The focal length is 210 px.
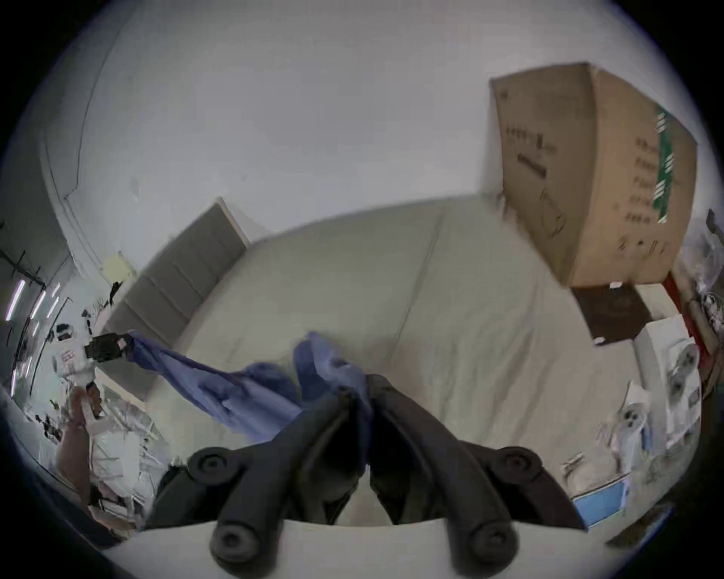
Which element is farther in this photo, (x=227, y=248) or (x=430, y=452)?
(x=227, y=248)

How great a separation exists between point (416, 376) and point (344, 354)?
167mm

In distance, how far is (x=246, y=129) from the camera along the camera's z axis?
76.9cm

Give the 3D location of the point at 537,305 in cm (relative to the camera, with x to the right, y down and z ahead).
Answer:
(39.4, 3.6, 37.6)

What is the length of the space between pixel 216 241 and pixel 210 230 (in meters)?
0.074

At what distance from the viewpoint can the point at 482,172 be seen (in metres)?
0.740

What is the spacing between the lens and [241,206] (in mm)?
1121

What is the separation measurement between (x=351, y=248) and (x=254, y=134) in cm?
79.0

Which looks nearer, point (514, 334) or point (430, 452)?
point (430, 452)

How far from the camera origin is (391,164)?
2.692ft

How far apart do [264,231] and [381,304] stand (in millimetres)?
1038

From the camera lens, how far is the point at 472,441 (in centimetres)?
25.8

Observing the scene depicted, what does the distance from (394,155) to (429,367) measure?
82.8 centimetres

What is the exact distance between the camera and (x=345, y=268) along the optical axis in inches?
27.25

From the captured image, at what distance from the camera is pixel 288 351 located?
51.8 cm

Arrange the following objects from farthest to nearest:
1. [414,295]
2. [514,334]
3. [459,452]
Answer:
[414,295] → [514,334] → [459,452]

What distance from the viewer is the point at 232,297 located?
0.832m

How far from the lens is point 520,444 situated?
0.717 feet

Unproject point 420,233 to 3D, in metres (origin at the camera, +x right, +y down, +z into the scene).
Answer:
(0.202, -0.193, 0.705)

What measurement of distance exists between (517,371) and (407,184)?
0.842m

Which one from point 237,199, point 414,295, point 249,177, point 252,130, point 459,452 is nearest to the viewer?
point 459,452

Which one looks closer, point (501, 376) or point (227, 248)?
point (501, 376)

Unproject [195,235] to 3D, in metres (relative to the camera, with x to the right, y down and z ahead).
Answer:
(-0.921, -0.299, 0.927)
